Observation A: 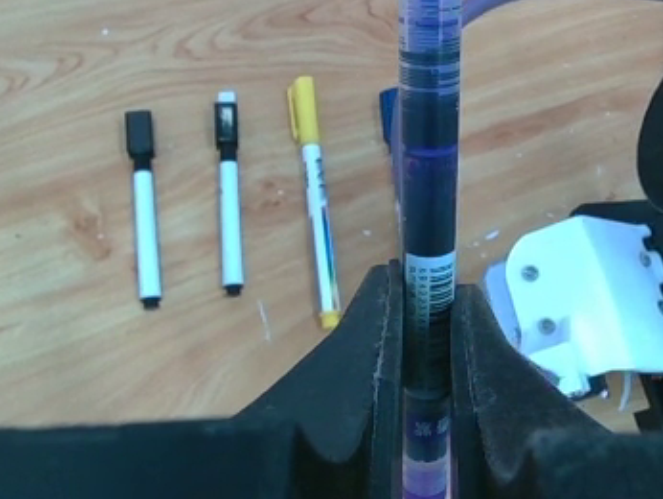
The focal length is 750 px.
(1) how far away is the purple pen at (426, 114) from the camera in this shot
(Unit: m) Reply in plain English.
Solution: The distance from the camera to the purple pen at (426, 114) comes out to 0.115 metres.
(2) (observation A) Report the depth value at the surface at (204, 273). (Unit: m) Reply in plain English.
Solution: The camera sees the surface at (204, 273) at a depth of 0.392 metres.
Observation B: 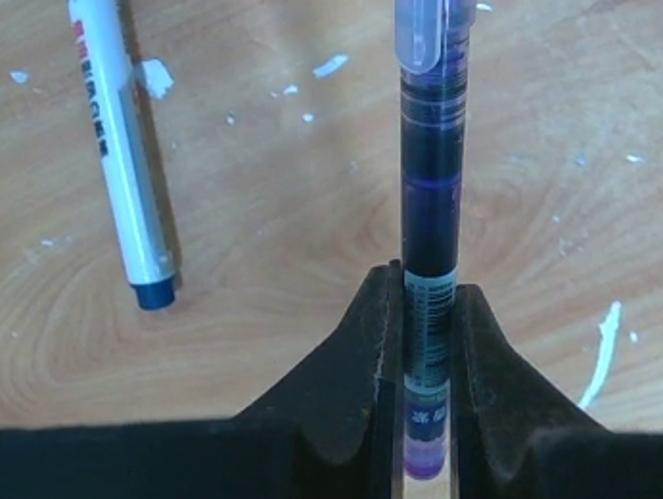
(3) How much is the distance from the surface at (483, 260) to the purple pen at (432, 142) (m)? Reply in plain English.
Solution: A straight line from the surface at (483, 260) to the purple pen at (432, 142) would be 0.087 metres long.
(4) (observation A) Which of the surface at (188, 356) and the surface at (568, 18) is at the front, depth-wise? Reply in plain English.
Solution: Looking at the surface at (188, 356) and the surface at (568, 18), what sits nearer the lens is the surface at (188, 356).
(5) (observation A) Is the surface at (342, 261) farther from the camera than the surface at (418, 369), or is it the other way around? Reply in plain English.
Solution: Ranking the surface at (342, 261) and the surface at (418, 369) by depth, the farther comes out as the surface at (342, 261).
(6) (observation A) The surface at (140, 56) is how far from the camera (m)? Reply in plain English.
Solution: Along the camera's viewing axis, the surface at (140, 56) is 0.425 metres out.
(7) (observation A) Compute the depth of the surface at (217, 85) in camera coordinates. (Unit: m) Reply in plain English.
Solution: In camera coordinates, the surface at (217, 85) has a depth of 0.425 metres.
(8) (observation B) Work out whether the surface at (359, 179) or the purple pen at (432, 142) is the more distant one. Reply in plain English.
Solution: Out of the surface at (359, 179) and the purple pen at (432, 142), the one further from the camera is the surface at (359, 179).
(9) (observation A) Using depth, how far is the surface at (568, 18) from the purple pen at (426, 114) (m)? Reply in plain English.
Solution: The surface at (568, 18) and the purple pen at (426, 114) sit about 0.395 metres from each other.
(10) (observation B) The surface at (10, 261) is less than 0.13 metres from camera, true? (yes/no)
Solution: no
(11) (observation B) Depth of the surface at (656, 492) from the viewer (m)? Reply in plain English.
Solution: From where the picture was taken, the surface at (656, 492) is about 0.031 metres away.
